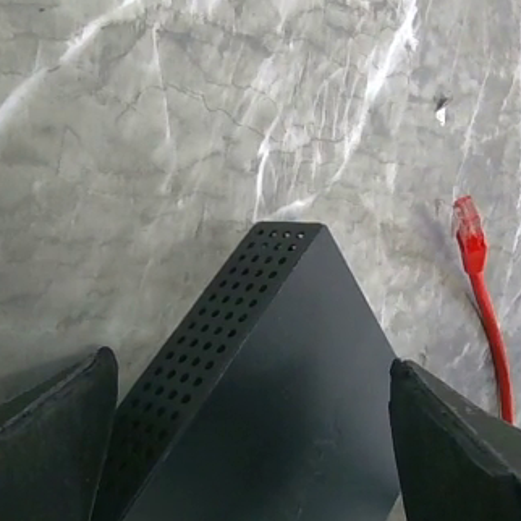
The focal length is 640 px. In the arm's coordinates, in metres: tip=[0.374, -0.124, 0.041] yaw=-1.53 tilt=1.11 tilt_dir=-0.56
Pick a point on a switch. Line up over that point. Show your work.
Switch: at (246, 502)
Spot straight below the gripper: (239, 369)
Error right in the image ≈ 0.005 m
Error up in the image ≈ -0.034 m
Image right, in the arm's axes = (cos(yaw), sin(yaw)) = (cos(-1.53), sin(-1.53)) = (0.041, -0.999)
Image up, in the arm's axes = (-sin(yaw), cos(yaw)) = (0.999, 0.041)
Move = error right * image right + error up * image up = 0.005 * (0.041, -0.999) + (-0.034) * (0.999, 0.041) = (-0.034, -0.006) m
Goal = tip + move = (0.374, -0.124) + (-0.034, -0.006) = (0.340, -0.130) m
Length of the move = sqrt((-0.034)^2 + (-0.006)^2) = 0.035 m
Lined up before the move (within 0.02 m)? 0.035 >= 0.02, so no
